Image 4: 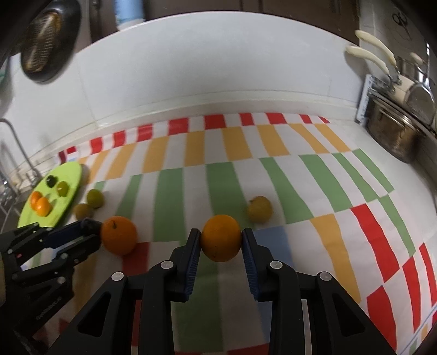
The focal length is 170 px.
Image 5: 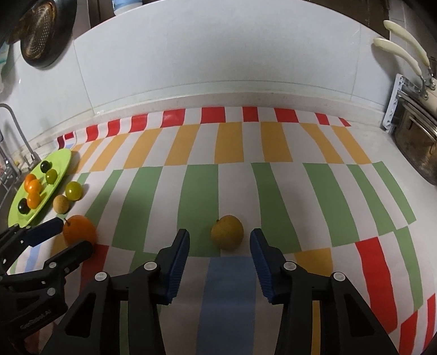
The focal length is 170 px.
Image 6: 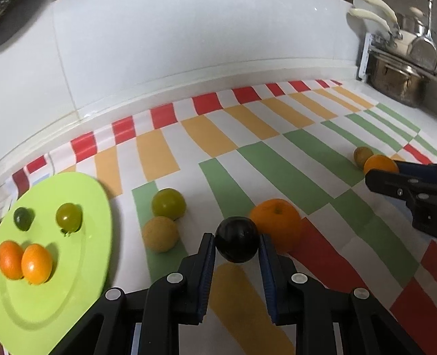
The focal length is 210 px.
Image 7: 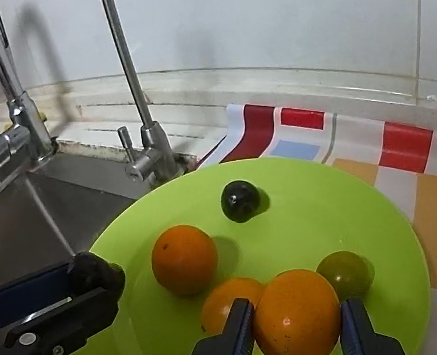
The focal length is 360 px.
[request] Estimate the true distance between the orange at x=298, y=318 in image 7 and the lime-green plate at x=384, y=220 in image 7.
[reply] 12.5 centimeters
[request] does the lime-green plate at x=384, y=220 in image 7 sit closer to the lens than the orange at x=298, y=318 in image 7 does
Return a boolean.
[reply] false
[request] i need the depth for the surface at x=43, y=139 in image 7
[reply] 48.6 centimeters
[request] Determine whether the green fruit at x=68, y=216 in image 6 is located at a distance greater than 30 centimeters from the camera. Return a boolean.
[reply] false
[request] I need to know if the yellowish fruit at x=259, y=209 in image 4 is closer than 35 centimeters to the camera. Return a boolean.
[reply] true
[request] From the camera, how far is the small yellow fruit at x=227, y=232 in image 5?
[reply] 12.5 centimeters
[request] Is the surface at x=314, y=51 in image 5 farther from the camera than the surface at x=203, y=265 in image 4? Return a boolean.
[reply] true
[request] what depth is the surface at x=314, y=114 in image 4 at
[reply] 34.9 centimeters
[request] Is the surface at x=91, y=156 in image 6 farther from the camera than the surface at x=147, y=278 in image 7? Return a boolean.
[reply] true
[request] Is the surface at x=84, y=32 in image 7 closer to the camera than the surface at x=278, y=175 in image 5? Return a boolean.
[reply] false
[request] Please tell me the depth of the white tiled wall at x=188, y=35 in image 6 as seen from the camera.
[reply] 26.9 centimeters
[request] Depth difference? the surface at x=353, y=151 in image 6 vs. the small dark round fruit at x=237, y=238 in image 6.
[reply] 11.3 centimeters
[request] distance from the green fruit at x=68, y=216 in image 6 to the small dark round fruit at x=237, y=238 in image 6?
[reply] 15.4 centimeters
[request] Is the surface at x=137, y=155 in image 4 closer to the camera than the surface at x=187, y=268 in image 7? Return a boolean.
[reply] false
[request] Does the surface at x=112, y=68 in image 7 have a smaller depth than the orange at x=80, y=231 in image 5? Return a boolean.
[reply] false
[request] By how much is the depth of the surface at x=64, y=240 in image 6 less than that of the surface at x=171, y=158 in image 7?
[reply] 18.6 centimeters
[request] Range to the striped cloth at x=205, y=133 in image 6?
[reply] 27.2 centimeters
